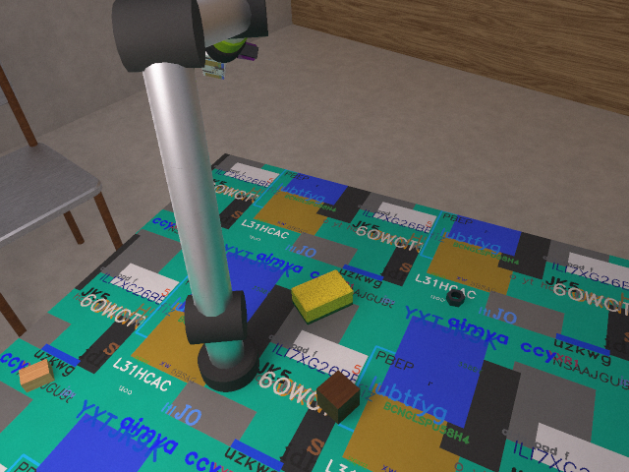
the block near [36, 376] distance from lens ... 72.6 cm
camera depth of the nut near [455, 294] ... 82.9 cm
more distant of the sponge near [321, 296] / the surface at [426, 411] ... The sponge near [321, 296]
more distant of the surface at [332, 234] / the surface at [189, 66] ... The surface at [332, 234]
lens-to-surface at [134, 447] distance ... 66.2 cm
